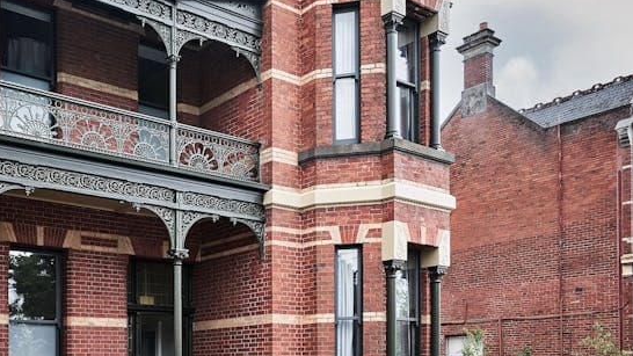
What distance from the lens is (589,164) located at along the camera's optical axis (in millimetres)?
21842

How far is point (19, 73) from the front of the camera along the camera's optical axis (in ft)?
40.5

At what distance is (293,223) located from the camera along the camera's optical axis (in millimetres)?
13706

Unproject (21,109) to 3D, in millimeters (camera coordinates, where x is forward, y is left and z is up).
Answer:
(10895, 4151, 966)

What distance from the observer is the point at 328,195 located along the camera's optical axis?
13.6m

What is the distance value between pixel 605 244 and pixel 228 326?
37.1ft

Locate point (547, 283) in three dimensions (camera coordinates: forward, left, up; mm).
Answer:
(22126, -6091, -2802)

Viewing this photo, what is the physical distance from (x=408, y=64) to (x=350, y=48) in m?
1.22

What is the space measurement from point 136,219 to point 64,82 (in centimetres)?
266

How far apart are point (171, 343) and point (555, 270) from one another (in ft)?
38.7

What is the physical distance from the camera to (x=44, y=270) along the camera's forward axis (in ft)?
41.1

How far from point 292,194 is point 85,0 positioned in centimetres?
469

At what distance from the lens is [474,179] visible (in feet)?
80.1

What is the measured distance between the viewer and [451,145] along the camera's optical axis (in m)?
25.2

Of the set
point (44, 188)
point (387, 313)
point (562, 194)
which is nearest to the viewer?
point (44, 188)

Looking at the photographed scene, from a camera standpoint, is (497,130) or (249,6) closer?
(249,6)

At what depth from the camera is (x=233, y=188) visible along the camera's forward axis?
13142 millimetres

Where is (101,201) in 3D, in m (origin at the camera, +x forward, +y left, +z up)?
(12.63, 3.47, -0.38)

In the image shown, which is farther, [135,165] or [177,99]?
[177,99]

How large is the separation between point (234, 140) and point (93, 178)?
9.75 feet

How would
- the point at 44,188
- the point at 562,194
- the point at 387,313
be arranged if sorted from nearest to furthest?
the point at 44,188
the point at 387,313
the point at 562,194

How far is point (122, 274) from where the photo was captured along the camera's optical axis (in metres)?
13.3

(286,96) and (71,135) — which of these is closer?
(71,135)
